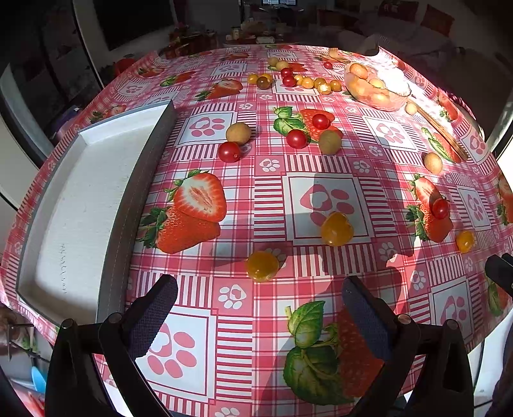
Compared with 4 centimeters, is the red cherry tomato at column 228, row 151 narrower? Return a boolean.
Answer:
true
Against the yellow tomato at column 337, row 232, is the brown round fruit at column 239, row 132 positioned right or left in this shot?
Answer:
left
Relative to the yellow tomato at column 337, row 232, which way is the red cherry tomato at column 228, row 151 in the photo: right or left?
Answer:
left
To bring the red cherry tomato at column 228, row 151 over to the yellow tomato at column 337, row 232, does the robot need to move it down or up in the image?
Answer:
down
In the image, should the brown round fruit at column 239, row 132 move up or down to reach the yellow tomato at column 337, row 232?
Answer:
down
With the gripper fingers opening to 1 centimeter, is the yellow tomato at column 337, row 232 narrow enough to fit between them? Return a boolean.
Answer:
false
